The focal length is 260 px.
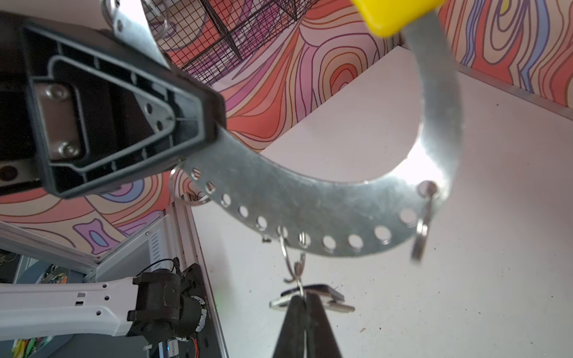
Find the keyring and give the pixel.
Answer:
(284,253)

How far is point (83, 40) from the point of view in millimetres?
93

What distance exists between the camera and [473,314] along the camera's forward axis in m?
0.350

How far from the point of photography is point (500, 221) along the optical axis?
0.387 m

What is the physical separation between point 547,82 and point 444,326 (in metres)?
0.464

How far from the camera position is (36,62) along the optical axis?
0.098 meters

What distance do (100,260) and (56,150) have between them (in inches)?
30.07

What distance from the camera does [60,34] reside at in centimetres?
9.2

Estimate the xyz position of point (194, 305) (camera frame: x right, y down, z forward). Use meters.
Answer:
(-0.165, 0.213, 0.490)

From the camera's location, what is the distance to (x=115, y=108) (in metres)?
0.119

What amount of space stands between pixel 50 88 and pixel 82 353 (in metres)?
0.697

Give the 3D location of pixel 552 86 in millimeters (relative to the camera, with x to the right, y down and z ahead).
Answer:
(502, -163, 442)

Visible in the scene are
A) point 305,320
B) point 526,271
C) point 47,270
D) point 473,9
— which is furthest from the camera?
point 47,270

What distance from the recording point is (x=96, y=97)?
11.1 cm

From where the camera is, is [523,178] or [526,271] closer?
[526,271]

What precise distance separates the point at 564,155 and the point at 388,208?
0.521 m

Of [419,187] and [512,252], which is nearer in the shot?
[419,187]

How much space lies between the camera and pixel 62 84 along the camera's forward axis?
0.339ft

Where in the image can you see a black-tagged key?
(326,291)
